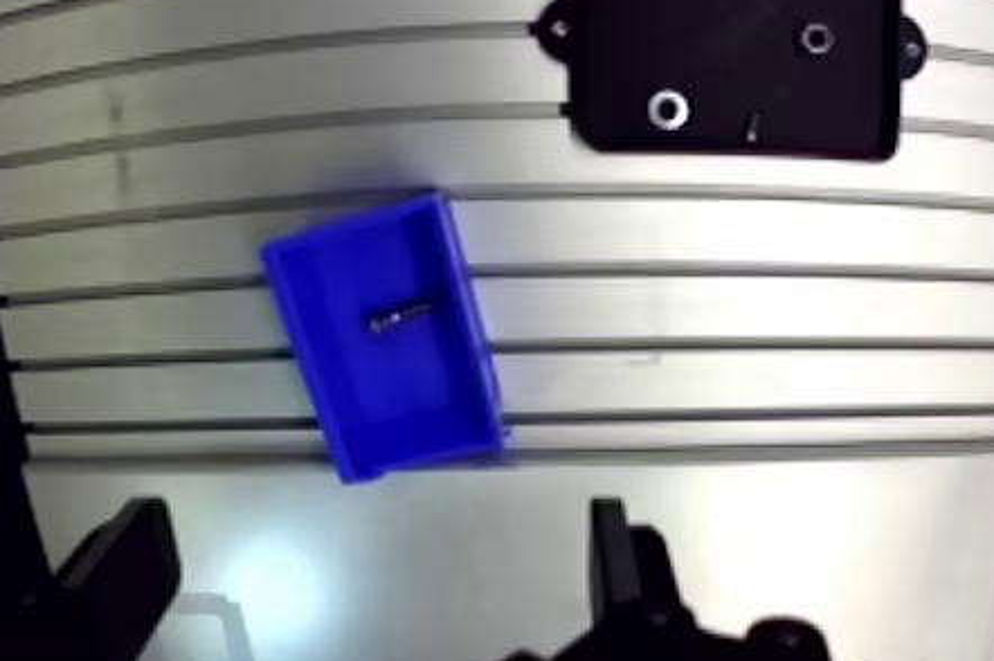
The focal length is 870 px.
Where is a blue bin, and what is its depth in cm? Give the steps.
Pixel: (369, 279)
Endpoints: (302, 368), (478, 320)
Span in pixels = √((478 − 302)² + (368 − 320)²) = 182 px
True span ≈ 10.6 cm
Distance from the camera = focal length × true span ÷ span in pixels = 870 × 10.6 ÷ 182 = 50.7 cm
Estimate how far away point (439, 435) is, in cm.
55.0
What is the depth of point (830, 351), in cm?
55.4
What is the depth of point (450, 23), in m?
0.474
